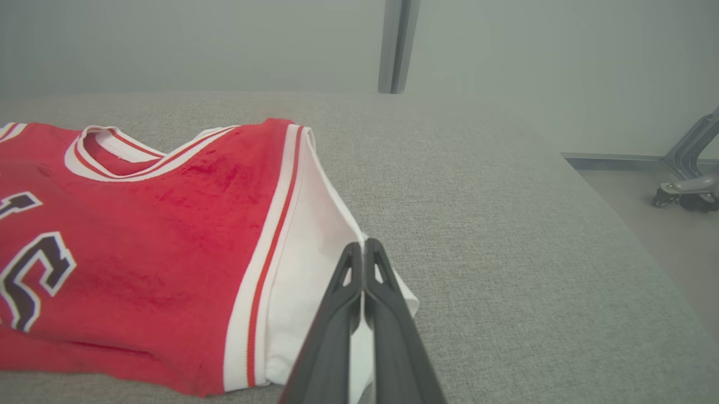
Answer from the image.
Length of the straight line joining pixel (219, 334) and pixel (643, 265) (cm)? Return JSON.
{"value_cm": 28.0}

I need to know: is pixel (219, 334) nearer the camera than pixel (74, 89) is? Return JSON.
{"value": true}

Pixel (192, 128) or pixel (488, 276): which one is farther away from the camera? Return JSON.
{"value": "pixel (192, 128)"}

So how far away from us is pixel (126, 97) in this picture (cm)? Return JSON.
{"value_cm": 33.1}

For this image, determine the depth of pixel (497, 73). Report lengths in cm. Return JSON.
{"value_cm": 65.2}

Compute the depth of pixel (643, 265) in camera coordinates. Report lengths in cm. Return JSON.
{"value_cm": 19.3}

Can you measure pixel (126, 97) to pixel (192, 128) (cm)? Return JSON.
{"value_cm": 14.3}

